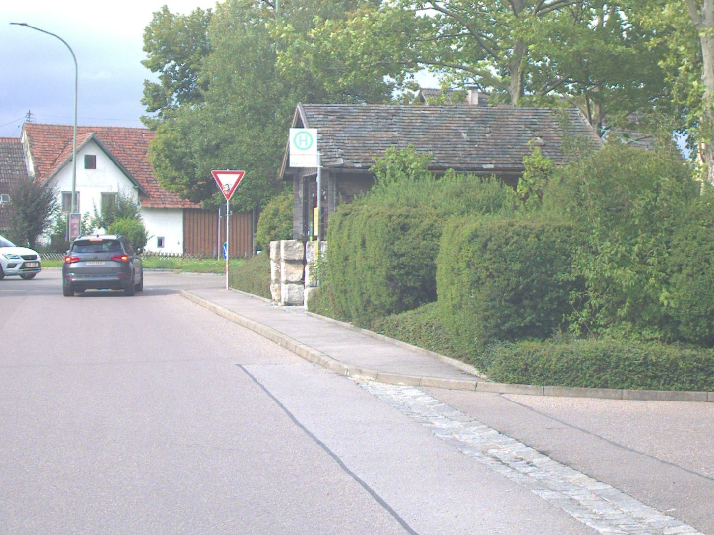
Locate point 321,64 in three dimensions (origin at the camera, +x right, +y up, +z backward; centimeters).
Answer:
(-83, 469, -3903)

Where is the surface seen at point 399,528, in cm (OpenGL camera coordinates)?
(23, -140, -906)

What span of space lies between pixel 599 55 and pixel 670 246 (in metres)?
21.4

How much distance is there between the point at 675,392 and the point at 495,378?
2.04m

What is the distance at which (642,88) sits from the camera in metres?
38.6

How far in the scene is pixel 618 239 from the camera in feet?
52.1

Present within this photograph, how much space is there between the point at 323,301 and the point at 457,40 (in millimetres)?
10942

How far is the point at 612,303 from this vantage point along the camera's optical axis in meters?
15.9

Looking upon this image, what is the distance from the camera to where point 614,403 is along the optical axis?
50.5 feet

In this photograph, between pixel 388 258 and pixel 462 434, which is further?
pixel 388 258

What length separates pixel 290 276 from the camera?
34.0 m

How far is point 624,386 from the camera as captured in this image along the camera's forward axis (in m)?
15.6

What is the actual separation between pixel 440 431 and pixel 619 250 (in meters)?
3.46

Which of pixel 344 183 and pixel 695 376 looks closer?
pixel 695 376

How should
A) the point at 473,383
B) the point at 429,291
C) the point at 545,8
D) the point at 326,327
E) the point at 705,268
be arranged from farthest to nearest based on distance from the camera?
1. the point at 545,8
2. the point at 326,327
3. the point at 429,291
4. the point at 473,383
5. the point at 705,268

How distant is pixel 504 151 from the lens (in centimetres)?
3044

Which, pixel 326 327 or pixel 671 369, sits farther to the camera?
pixel 326 327

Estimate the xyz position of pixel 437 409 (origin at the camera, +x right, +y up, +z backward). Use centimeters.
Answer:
(72, -127, -1509)

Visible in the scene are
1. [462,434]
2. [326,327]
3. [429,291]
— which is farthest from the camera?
[326,327]

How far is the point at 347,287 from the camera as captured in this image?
84.5 ft

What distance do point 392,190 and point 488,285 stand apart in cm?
887

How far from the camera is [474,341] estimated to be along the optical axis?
17.7 m

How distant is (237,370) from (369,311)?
539cm
